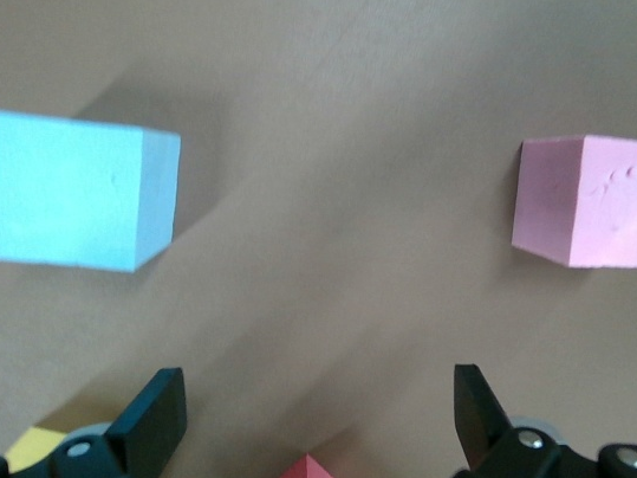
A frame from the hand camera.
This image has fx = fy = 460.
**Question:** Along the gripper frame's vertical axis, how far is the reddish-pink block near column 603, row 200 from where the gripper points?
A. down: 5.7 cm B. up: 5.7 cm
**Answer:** B. up: 5.7 cm

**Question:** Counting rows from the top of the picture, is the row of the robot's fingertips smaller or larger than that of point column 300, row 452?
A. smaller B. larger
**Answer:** A. smaller

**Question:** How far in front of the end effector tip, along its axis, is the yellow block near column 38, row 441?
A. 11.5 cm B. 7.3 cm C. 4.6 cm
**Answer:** B. 7.3 cm

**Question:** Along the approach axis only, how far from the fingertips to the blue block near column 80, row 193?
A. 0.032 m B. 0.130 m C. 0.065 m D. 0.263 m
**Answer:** A. 0.032 m

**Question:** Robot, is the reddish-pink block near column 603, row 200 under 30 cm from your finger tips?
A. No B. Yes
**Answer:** B. Yes

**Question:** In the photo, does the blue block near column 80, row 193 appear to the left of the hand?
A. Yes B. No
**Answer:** A. Yes

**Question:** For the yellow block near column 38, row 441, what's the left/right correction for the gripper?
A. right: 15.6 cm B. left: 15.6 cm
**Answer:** B. left: 15.6 cm

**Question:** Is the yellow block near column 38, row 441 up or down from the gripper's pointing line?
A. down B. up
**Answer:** A. down

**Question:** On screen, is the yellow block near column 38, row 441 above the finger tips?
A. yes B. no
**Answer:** B. no

